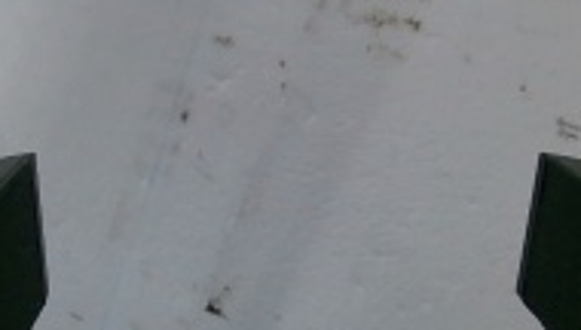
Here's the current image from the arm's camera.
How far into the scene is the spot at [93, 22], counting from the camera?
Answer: 25.2 centimetres
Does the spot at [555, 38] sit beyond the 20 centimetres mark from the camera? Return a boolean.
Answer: true
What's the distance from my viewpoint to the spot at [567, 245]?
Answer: 10.1 centimetres
